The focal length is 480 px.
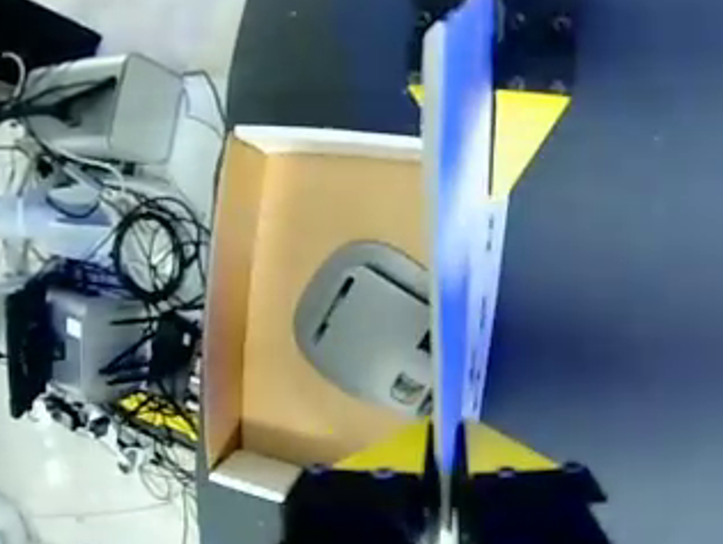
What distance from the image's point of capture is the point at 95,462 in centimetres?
141.5

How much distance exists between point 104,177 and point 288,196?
99.2cm

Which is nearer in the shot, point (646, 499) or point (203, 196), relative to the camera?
point (646, 499)

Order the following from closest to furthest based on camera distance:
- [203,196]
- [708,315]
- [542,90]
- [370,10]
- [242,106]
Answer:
[542,90]
[708,315]
[370,10]
[242,106]
[203,196]

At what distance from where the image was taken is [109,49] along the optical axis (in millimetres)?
1292

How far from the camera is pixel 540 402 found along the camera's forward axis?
24.9 cm

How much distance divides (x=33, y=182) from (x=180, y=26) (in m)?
0.61

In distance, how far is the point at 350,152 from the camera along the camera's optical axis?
25.5 cm

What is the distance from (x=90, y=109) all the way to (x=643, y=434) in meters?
1.12

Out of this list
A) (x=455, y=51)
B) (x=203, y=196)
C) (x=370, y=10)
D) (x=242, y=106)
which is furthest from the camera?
(x=203, y=196)

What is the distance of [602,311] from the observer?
23.7cm

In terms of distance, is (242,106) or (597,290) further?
(242,106)

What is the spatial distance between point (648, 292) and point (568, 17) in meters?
0.18

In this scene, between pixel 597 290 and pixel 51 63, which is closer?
pixel 597 290

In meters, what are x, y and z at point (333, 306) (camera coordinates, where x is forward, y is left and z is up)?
(0.260, 0.015, -0.019)

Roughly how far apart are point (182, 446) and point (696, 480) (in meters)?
1.30

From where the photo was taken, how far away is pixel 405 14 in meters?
0.26

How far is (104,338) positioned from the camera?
3.222ft

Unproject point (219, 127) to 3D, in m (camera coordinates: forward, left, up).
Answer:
(1.048, 0.338, 0.325)

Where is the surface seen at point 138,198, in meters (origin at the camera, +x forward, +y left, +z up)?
(1.076, 0.548, 0.165)

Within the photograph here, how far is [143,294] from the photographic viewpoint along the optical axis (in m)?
1.10

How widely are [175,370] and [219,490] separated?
34.00 inches

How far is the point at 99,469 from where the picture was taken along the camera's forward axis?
141.0 centimetres
